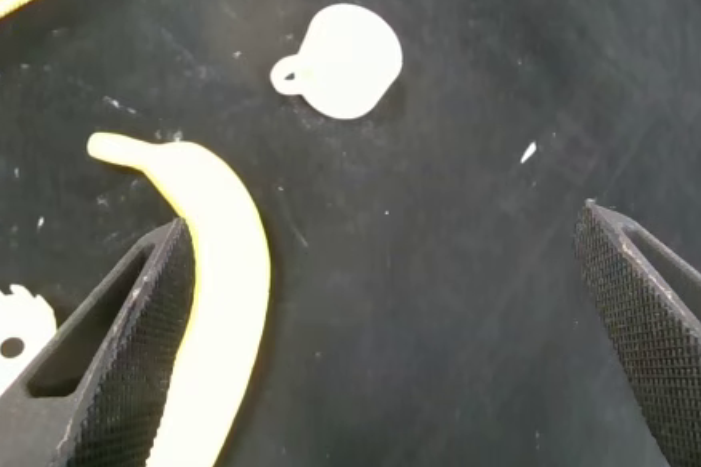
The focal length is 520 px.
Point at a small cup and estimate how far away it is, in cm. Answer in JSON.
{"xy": [343, 69], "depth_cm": 28.0}
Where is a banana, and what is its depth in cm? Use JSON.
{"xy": [197, 183], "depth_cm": 24.5}
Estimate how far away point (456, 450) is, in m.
0.272
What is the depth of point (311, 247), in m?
0.281
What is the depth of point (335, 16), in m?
0.289
